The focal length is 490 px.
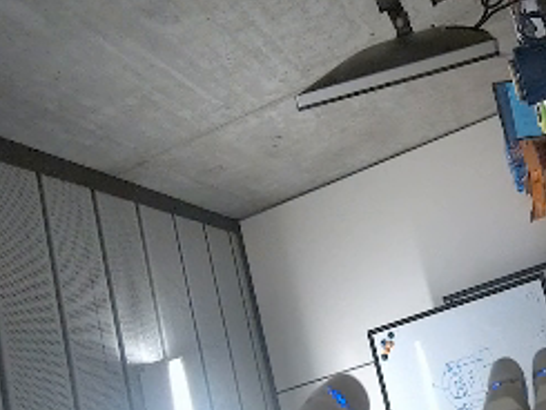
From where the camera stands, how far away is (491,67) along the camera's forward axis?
1.909 metres

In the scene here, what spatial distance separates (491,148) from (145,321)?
1.645 m

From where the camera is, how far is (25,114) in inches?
72.32

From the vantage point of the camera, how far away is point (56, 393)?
1691 millimetres

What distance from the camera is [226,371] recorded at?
2321 mm

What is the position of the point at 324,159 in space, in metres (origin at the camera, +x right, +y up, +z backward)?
(0.252, 0.192, -2.392)

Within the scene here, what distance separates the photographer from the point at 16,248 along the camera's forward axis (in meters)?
1.800

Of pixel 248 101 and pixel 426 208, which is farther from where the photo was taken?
pixel 426 208

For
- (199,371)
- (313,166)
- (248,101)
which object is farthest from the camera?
(313,166)

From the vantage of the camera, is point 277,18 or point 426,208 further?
point 426,208

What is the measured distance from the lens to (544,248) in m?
2.048

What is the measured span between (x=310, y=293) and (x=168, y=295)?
699 mm

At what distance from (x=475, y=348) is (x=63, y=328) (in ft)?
4.704

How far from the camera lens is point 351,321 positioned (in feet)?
8.037

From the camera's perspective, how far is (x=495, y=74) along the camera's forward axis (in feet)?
6.406

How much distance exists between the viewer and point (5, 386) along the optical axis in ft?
5.225

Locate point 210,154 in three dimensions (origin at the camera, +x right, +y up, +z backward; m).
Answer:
(-0.215, 0.170, -2.200)

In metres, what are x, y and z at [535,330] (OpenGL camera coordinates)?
(1.007, -0.436, -1.702)

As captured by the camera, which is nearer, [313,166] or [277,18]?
[277,18]

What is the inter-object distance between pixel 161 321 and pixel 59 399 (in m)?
0.510

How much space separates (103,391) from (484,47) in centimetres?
156.1

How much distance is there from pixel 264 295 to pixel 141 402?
3.059 feet

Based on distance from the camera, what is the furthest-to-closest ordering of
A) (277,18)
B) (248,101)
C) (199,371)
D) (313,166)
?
(313,166) → (199,371) → (248,101) → (277,18)
